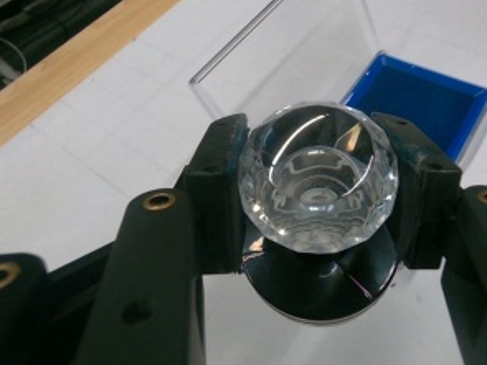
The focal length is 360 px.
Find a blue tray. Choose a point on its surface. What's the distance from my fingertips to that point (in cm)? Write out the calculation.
Where the fingertips would meet: pixel (306, 151), depth ≈ 10.8 cm
Blue tray: pixel (403, 90), depth ≈ 24.9 cm
Ahead = object depth − fingertip depth = 24.9 − 10.8 = 14.1 cm
Right of the fingertips ≈ 7.3 cm
Down from the fingertips ≈ -4.9 cm
Straight-line distance = √(ahead² + right² + down²) = √(14.1² + 7.3² + (-4.9)²) = 16.6 cm
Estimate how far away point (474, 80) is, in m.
0.264
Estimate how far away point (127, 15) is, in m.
0.396
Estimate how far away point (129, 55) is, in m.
0.331
